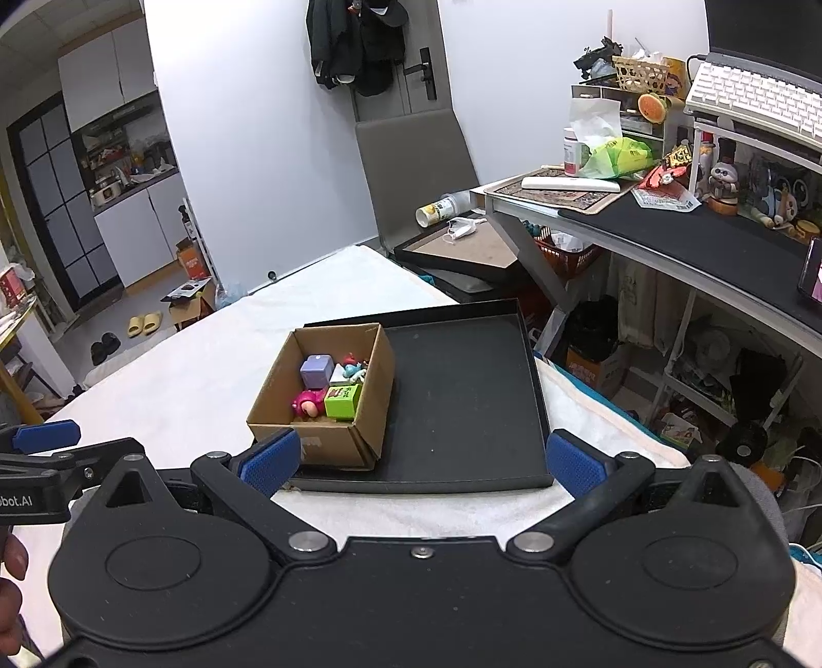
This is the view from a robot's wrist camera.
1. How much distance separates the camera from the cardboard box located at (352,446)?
The depth is 44.3 cm.
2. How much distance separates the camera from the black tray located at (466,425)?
The depth is 53.1 cm.
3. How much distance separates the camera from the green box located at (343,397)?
The depth is 52.9 cm.
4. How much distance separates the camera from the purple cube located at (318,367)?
The depth is 58.8 cm.
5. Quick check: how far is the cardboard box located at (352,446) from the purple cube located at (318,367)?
Around 18.6 cm, point to point.
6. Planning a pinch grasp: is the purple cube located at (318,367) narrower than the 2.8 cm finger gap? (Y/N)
N
